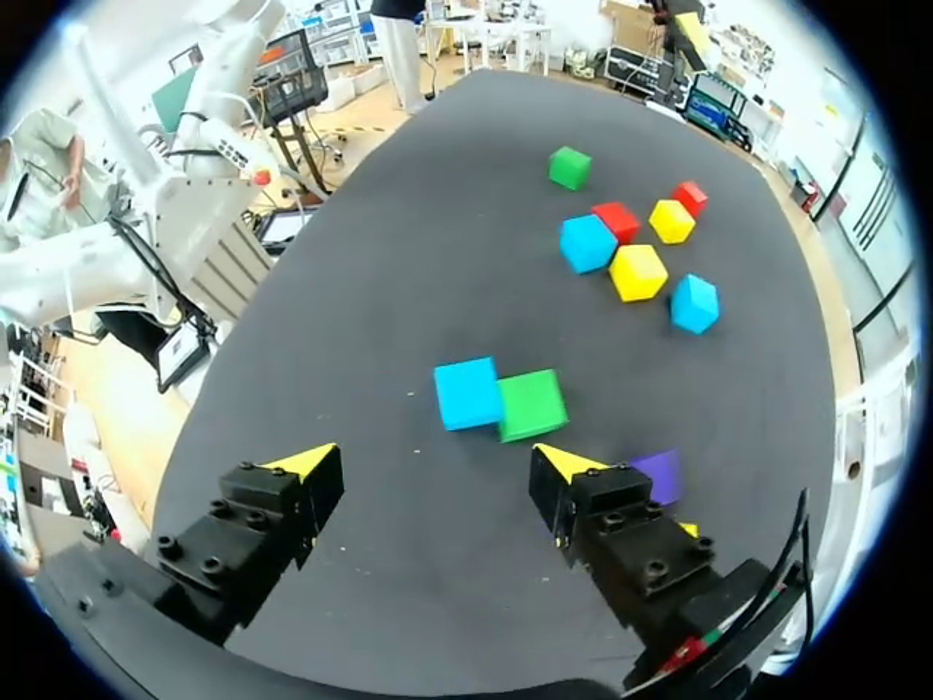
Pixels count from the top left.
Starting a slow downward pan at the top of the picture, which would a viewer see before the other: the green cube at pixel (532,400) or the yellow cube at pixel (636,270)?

the yellow cube

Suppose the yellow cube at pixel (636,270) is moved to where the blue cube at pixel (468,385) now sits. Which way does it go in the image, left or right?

left

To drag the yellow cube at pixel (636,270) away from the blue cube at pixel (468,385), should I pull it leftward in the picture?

no

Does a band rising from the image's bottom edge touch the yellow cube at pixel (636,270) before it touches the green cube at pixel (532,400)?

no

